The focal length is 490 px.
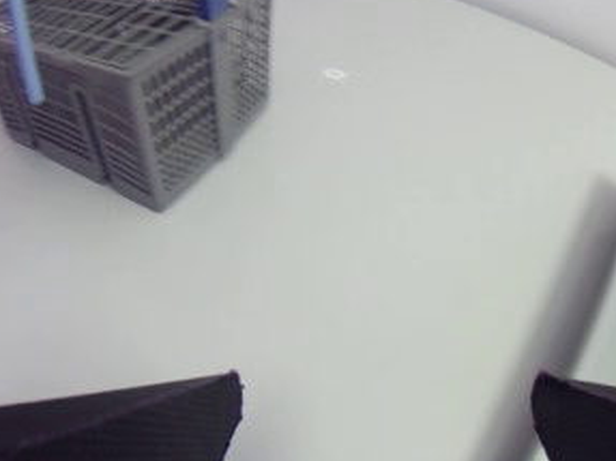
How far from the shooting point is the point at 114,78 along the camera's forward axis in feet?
0.795

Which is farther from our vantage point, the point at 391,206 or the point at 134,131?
the point at 391,206

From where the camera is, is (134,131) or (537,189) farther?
(537,189)

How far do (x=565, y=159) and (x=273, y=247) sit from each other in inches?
10.29

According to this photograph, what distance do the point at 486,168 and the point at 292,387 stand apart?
0.229 meters

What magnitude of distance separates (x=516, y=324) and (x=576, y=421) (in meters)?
0.221

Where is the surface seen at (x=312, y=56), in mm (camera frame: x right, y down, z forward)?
(0, -171, 460)

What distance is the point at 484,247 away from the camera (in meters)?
0.316

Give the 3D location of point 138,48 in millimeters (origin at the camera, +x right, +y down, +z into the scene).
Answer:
(-99, -103, 253)

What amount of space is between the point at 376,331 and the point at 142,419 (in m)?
0.221

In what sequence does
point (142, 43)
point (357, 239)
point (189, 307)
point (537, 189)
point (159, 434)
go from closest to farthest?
point (159, 434), point (142, 43), point (189, 307), point (357, 239), point (537, 189)

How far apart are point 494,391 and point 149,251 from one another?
23.2 cm

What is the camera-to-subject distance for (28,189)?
1.148ft

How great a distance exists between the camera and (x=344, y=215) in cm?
33.2

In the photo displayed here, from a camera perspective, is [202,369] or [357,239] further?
[357,239]

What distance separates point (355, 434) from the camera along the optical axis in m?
0.239

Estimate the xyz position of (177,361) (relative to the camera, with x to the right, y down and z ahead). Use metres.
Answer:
(-0.076, 0.073, 0.265)

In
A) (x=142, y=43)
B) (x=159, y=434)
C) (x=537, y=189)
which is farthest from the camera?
(x=537, y=189)

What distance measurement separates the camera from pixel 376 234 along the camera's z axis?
32.2 cm

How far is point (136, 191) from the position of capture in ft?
1.066

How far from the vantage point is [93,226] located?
326 mm

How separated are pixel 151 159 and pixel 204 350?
11.9cm

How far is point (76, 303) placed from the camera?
287 millimetres
